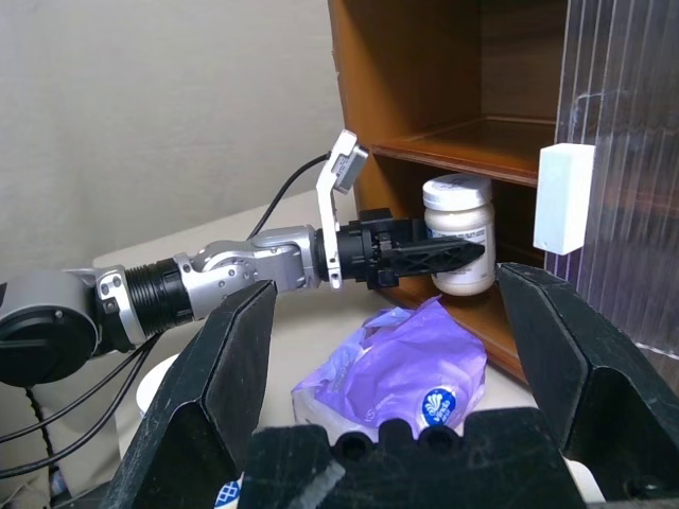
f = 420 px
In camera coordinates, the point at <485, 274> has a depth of 35.5 centimeters.
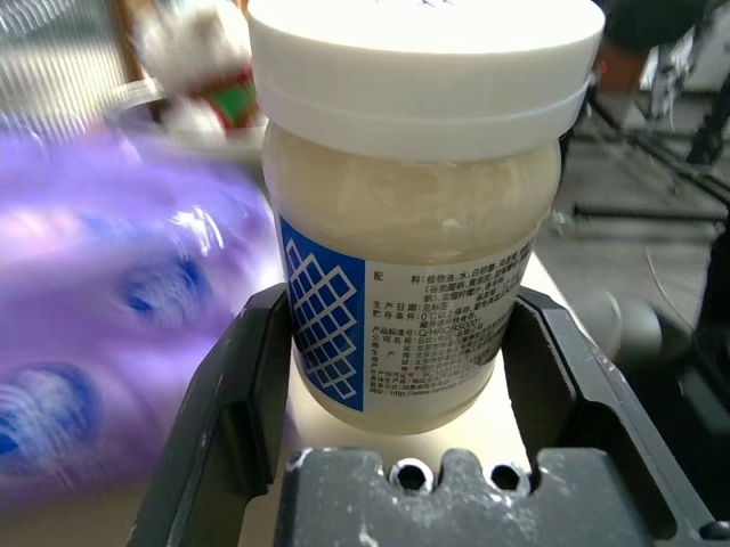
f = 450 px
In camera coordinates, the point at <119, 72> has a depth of 33.7 centimeters.
